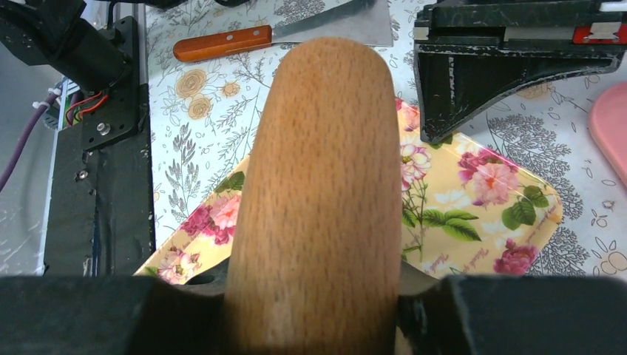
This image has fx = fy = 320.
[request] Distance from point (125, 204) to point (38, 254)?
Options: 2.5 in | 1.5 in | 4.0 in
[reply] 4.0 in
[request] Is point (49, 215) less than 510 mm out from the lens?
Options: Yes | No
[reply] Yes
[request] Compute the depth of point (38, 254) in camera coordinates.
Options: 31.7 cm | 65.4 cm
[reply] 31.7 cm
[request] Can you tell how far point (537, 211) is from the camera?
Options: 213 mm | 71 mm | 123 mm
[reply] 213 mm
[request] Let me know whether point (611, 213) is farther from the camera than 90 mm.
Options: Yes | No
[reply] Yes
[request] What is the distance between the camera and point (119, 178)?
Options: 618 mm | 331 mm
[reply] 331 mm
